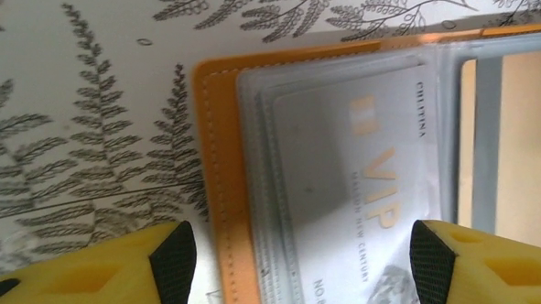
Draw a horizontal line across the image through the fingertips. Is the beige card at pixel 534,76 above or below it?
above

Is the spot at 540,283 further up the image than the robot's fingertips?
no

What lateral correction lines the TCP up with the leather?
left by 2.4 cm

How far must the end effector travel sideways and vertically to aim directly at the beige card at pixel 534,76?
right by 8.7 cm and up by 2.4 cm

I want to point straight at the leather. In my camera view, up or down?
up

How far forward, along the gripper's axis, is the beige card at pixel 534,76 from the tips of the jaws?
5.5 cm

